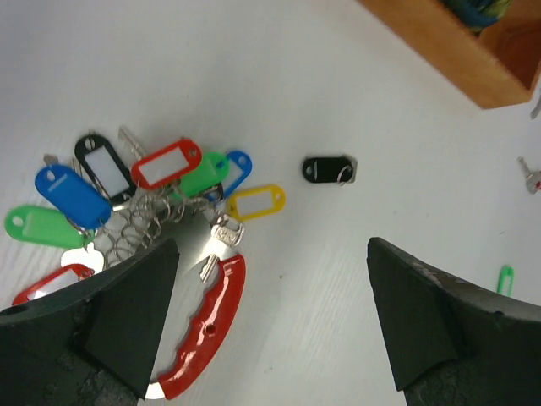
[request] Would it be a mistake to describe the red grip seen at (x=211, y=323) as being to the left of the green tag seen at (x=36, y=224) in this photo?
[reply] Yes
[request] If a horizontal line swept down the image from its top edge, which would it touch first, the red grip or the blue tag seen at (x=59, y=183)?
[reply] The blue tag
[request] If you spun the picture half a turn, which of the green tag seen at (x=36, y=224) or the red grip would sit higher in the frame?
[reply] The red grip
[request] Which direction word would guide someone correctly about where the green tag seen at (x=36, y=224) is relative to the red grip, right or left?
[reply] Left
